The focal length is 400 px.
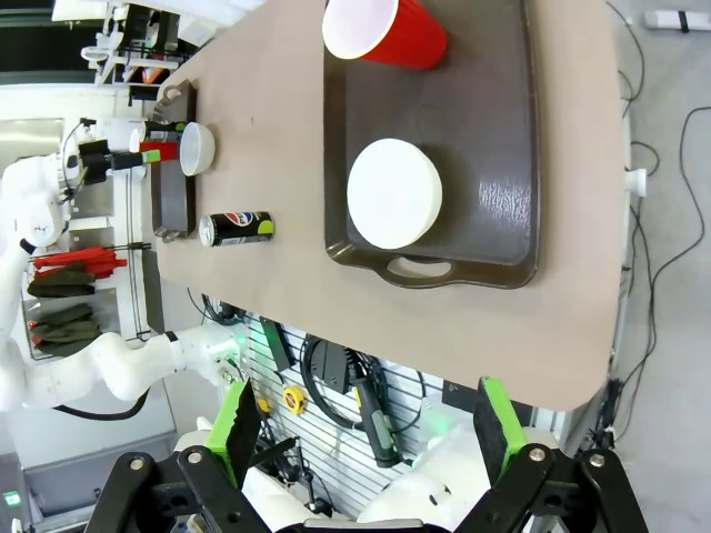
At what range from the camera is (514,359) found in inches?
15.30

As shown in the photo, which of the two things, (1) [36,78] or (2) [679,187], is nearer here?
(2) [679,187]

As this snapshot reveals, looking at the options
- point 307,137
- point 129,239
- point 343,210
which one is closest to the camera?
point 343,210

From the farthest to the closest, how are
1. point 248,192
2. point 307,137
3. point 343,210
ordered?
point 248,192 → point 307,137 → point 343,210

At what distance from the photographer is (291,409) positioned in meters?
0.931

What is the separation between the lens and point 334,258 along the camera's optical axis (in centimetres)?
51.9

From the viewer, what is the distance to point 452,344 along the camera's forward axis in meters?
0.444

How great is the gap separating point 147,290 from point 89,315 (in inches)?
30.51

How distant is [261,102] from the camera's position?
2.131 feet

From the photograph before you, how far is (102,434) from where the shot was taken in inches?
142.72

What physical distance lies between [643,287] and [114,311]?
4846 millimetres

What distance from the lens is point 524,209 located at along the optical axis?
36.2 cm

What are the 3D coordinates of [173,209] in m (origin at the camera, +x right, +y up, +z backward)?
(-0.487, 0.175, -0.992)

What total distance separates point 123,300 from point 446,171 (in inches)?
186.06

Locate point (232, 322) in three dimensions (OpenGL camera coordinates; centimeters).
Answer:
(-34.2, -13.3, -107.8)

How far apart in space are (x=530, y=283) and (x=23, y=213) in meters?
0.827

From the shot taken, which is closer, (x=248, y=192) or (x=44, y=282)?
(x=248, y=192)

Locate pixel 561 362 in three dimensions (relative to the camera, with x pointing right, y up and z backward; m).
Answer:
(0.200, -0.086, -0.353)

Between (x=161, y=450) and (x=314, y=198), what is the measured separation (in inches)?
188.68

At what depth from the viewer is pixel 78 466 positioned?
3.357 m

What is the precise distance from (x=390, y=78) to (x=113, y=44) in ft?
9.333

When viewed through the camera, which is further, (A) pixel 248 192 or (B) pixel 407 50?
(A) pixel 248 192

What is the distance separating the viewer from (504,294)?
15.39 inches
